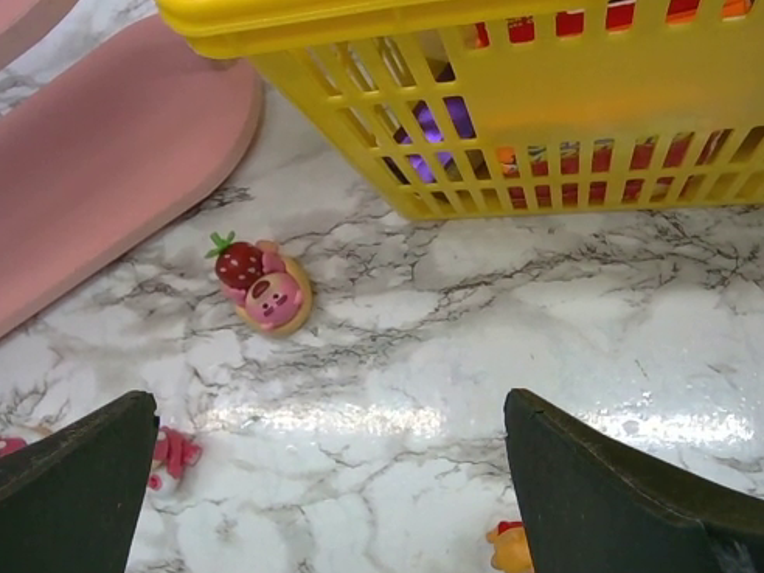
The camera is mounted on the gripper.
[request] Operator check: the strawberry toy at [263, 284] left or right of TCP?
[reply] left
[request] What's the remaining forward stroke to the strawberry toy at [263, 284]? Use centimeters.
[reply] 18.9
